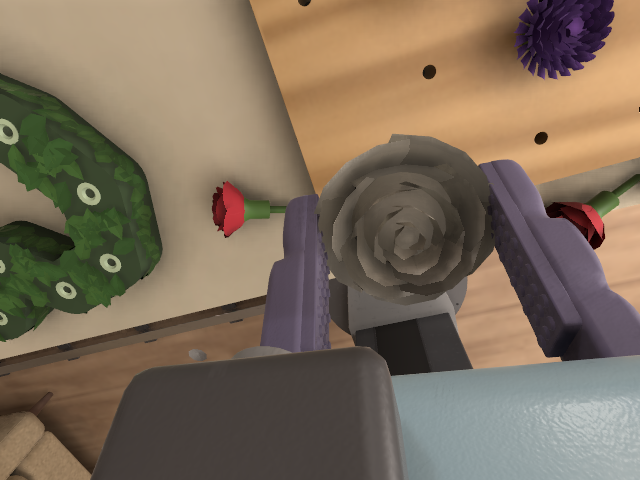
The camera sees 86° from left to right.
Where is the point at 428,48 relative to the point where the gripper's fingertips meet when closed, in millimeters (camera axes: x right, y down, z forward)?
(76, -126, 126)

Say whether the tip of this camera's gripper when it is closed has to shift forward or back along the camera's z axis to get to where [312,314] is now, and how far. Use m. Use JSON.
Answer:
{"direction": "back", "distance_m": 0.037}

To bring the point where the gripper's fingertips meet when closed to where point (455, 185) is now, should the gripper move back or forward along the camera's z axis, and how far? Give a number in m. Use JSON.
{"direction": "back", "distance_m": 0.023}

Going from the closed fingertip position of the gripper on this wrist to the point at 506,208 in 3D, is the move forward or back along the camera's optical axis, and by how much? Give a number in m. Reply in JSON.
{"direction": "back", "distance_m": 0.029}

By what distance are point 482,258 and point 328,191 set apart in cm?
5.0

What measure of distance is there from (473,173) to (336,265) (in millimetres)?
48

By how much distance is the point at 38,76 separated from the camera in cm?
30.9

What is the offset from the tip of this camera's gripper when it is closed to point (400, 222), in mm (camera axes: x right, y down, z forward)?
(21, 5, -23)

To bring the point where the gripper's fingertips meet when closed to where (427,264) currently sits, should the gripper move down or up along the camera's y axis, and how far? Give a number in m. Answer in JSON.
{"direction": "down", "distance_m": 0.017}

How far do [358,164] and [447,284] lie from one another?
0.044 m

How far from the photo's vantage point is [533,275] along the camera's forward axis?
7.8cm

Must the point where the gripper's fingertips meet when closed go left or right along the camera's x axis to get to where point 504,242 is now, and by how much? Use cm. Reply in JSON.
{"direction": "right", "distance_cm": 4.8}

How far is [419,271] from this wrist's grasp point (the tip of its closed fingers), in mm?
39

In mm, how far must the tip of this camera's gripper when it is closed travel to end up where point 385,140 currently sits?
177

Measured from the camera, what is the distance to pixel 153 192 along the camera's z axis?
34.9 centimetres

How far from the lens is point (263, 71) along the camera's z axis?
295 mm

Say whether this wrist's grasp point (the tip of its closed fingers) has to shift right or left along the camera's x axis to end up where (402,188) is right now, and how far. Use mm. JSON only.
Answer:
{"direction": "right", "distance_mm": 22}

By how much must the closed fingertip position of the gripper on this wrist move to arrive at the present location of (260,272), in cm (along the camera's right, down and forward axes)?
(-6.8, 4.6, 26.3)

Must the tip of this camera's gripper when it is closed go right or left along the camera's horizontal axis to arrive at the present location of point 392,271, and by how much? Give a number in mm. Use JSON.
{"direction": "right", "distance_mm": 21}

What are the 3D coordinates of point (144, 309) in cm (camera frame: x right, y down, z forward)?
(-21.2, 8.4, 41.5)
